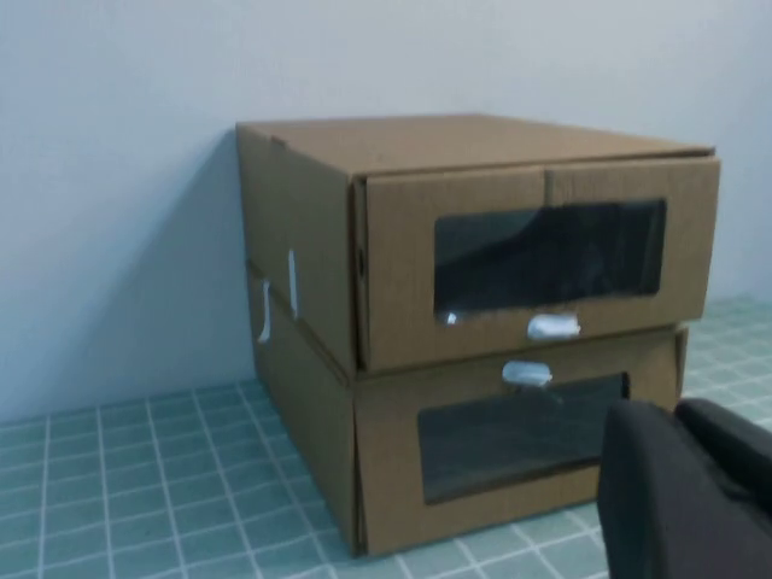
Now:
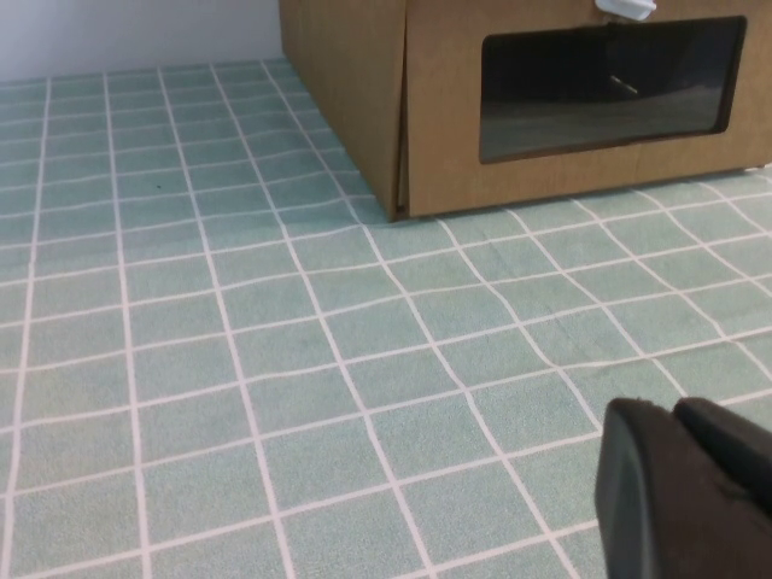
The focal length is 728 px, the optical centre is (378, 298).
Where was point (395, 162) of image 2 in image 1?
[353, 509]
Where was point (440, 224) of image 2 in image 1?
[397, 560]
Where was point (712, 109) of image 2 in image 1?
hidden
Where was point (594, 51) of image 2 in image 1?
[509, 407]
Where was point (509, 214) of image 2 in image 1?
[457, 543]
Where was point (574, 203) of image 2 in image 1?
[512, 527]
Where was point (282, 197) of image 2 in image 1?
[257, 536]
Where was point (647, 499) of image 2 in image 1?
on the gripper
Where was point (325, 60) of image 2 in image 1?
[292, 399]
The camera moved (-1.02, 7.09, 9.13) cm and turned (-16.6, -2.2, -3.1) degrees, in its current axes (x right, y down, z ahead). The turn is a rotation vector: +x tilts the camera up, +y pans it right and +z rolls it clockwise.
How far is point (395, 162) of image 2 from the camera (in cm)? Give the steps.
In image 1: (353, 509)
Lens distortion: small
Corrected for the turn = (353, 509) rotated by (16.6, 2.2, 3.1) degrees = (376, 292)
Disparity in y = 292 − 162 = 130 px
Pixels from centre = 292 − 298 = -6 px
Depth = (focal length × move down − pixels from centre × move ahead) ÷ disparity = (728 × 7.09 − (-6) × 9.13) ÷ 130 = (5161.52 − (-54.78)) ÷ 130 = 5216.3 ÷ 130 = 40.1 cm
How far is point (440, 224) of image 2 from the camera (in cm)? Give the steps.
In image 1: (397, 560)
Lens distortion: small
Corrected for the turn = (397, 560) rotated by (16.6, 2.2, 3.1) degrees = (415, 340)
Disparity in y = 340 − 224 = 116 px
Pixels from centre = 340 − 298 = 42 px
Depth = (focal length × move down − pixels from centre × move ahead) ÷ disparity = (728 × 7.09 − 42 × 9.13) ÷ 116 = (5161.52 − 383.46) ÷ 116 = 4778.06 ÷ 116 = 41.2 cm
